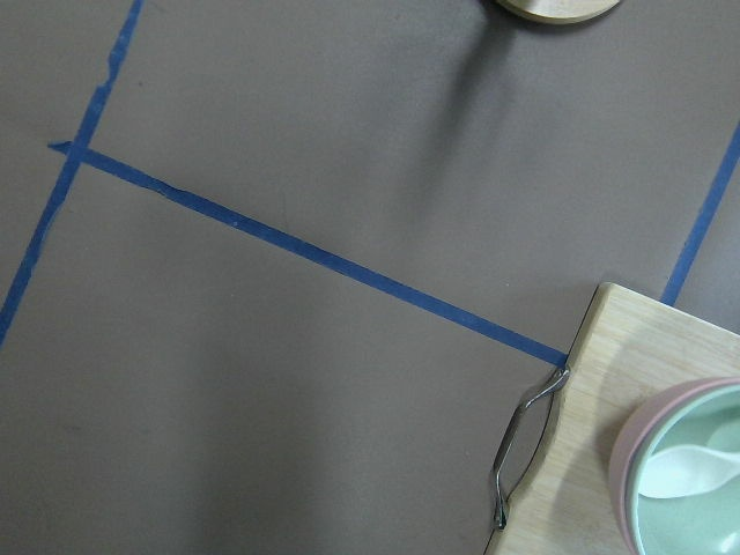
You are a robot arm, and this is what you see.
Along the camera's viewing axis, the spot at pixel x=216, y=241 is 35.3 centimetres out.
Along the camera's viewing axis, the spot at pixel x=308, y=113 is 35.3 centimetres out.
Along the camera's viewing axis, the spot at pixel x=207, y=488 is 35.7 centimetres out.
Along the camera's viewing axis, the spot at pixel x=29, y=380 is 35.2 centimetres out.
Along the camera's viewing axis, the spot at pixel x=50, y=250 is 35.1 centimetres out.
